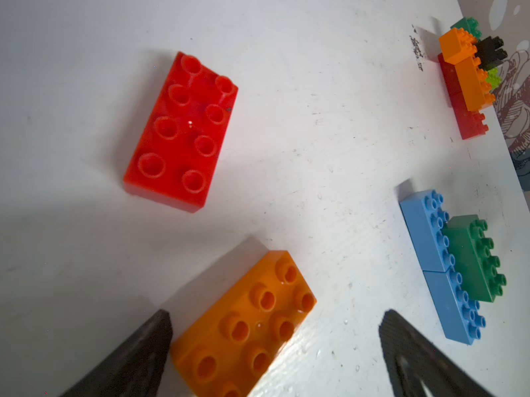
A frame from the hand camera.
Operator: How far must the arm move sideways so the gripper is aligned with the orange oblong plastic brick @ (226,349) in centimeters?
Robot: Left: 2.0 cm
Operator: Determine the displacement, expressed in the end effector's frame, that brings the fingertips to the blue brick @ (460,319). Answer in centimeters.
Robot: Right: 16.0 cm / down: 8.8 cm / forward: 6.3 cm
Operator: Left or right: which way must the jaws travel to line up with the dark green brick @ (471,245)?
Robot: Right
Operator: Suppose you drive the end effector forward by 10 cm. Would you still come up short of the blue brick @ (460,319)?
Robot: Nope
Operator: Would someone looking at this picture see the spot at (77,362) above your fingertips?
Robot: Nope
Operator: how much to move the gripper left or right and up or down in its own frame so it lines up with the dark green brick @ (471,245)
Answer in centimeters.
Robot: Right: 16.5 cm / down: 3.3 cm
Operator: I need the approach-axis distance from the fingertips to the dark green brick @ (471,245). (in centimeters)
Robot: Around 8.6 cm
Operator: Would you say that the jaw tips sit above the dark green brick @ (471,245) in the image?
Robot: Nope
